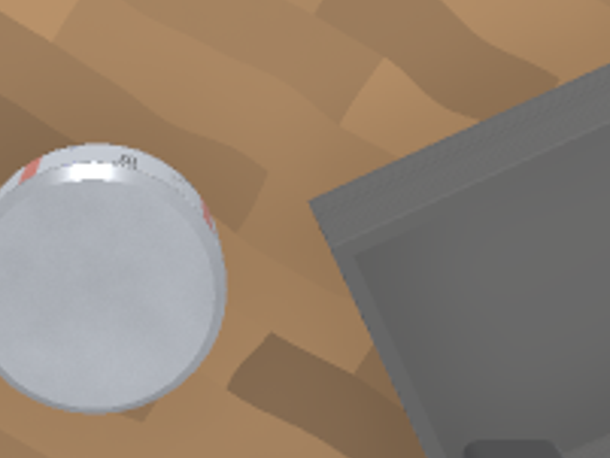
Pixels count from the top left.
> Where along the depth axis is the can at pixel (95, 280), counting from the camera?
0.34 m.
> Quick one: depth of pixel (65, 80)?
0.35 m.
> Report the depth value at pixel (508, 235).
0.39 m.
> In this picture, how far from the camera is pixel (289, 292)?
0.38 m.
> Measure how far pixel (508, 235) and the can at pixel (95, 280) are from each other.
0.14 m.
